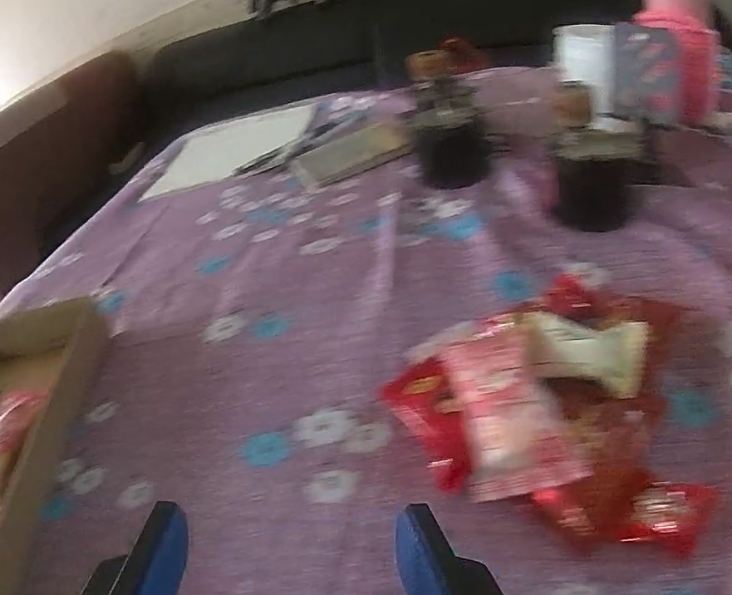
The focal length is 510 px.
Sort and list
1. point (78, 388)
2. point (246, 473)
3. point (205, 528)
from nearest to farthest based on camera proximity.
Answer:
point (205, 528) < point (246, 473) < point (78, 388)

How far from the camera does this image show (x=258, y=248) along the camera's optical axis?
0.392 metres

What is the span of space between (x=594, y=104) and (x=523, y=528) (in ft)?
0.855

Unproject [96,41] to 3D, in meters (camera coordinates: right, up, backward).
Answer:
(-1.028, 1.099, -1.694)

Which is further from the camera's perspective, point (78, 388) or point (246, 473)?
point (78, 388)

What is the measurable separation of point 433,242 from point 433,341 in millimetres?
95

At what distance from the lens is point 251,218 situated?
44.8 cm

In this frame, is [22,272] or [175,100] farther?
[175,100]

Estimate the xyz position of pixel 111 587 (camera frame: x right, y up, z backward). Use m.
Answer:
(-0.044, -0.050, -0.070)

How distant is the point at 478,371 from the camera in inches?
8.56

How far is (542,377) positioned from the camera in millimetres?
224

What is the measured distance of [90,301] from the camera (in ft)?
1.070

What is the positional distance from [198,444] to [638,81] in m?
0.396

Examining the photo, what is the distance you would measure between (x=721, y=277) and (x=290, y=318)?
0.264 metres

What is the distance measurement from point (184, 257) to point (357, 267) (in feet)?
0.553

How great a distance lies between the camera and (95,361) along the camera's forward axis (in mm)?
317

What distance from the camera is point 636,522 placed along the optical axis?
16.2cm

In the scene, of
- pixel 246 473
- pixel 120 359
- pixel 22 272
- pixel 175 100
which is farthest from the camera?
pixel 175 100

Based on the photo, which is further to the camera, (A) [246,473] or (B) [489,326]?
(B) [489,326]

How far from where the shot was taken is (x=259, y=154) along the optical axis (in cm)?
56.6

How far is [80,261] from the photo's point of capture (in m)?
0.470

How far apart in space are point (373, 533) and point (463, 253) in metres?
0.190

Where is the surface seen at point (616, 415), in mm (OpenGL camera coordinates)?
(106, -44, -192)
